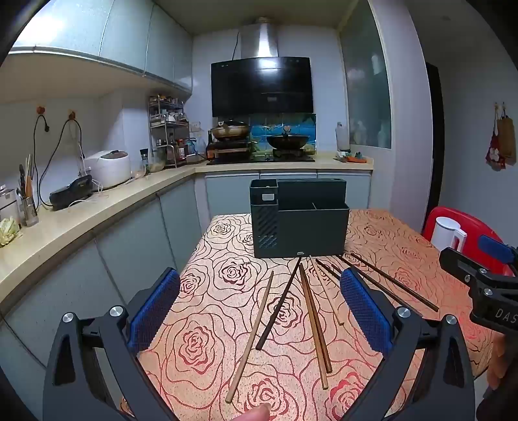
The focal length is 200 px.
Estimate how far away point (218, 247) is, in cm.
50.2
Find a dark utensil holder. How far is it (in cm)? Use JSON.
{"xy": [297, 217], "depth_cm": 40.3}
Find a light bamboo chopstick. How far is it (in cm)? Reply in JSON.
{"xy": [238, 374], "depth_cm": 18.6}
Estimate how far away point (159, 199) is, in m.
0.880
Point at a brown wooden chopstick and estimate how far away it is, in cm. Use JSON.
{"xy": [301, 268], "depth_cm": 39.4}
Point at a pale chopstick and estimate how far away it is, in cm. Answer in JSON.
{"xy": [330, 299], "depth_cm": 30.5}
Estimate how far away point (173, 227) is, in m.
1.018
